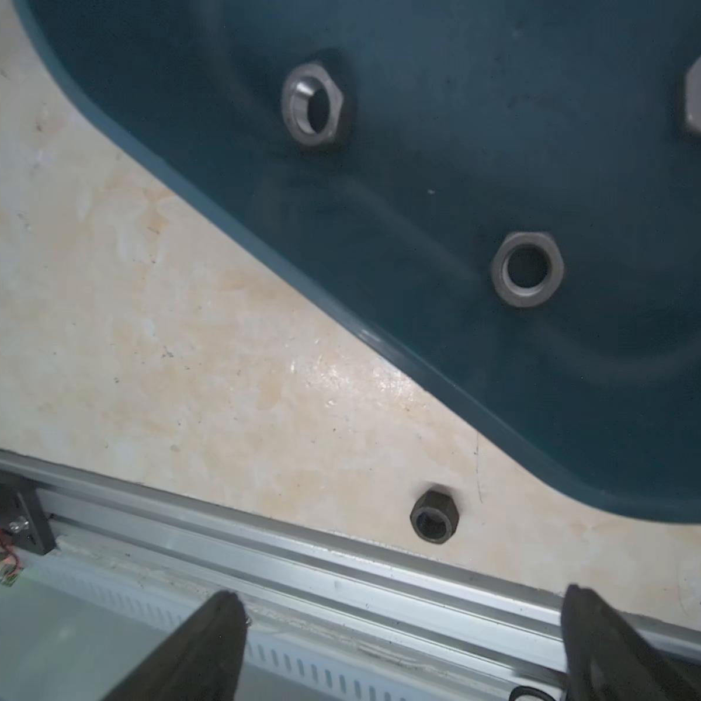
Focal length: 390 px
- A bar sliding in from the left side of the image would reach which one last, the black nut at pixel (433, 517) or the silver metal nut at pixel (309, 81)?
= the black nut
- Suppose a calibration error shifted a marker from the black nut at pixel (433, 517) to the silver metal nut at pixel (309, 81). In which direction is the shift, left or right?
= left
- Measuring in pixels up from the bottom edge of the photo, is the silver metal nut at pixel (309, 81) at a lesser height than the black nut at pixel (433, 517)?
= no
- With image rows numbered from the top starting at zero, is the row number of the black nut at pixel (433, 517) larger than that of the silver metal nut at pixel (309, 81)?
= yes
